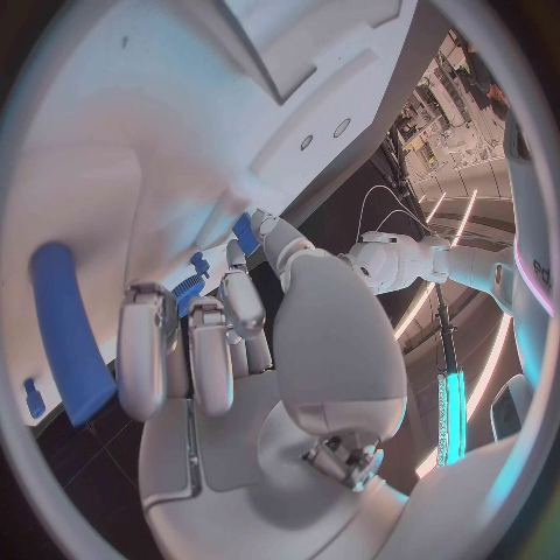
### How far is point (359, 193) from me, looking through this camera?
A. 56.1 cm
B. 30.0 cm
A.

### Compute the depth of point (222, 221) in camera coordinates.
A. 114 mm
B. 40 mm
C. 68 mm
A.

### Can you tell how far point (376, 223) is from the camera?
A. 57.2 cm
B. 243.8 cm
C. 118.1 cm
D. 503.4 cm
A.

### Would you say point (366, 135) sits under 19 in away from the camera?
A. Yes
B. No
A.

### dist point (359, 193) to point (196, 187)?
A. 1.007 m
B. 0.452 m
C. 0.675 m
C.

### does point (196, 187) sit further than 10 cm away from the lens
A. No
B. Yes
A.

